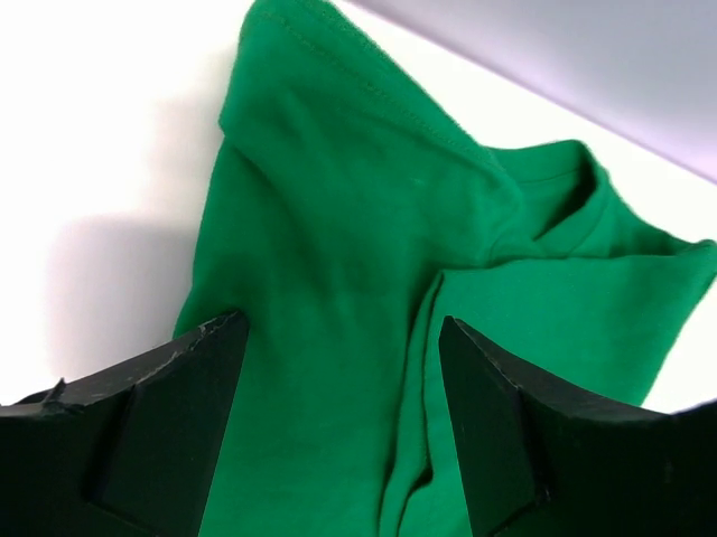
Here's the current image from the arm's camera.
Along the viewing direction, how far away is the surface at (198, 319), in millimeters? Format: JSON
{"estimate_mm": 145}
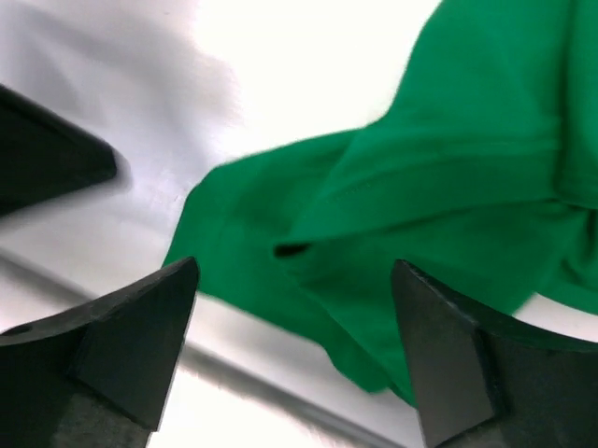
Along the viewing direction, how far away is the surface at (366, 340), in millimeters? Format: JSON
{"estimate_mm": 173}
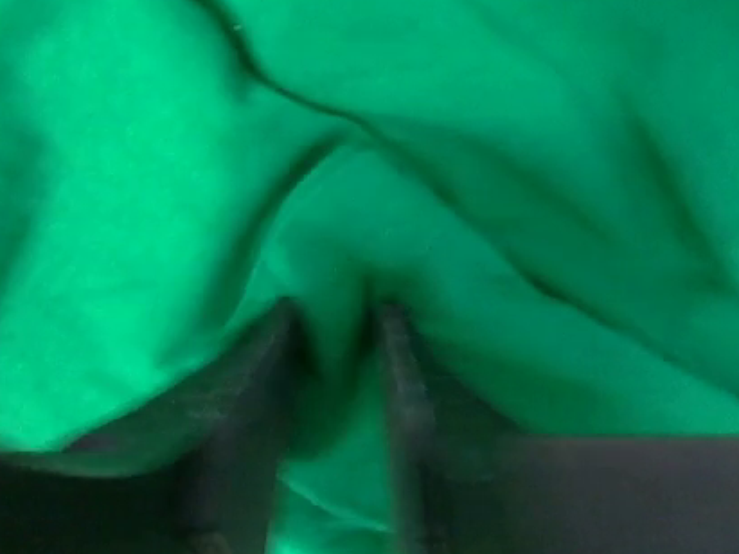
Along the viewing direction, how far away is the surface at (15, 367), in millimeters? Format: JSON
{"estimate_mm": 172}
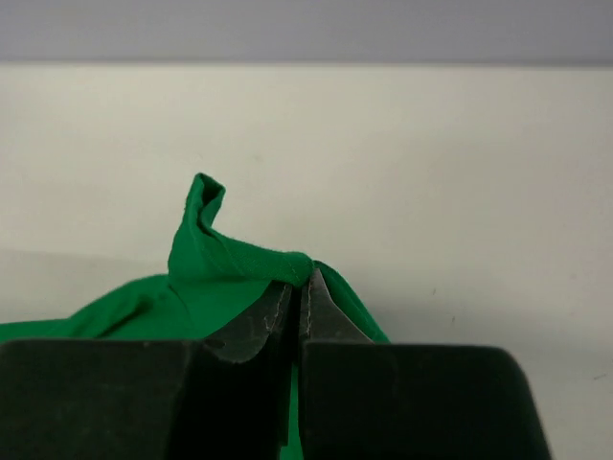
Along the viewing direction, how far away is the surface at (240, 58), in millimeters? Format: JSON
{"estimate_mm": 533}
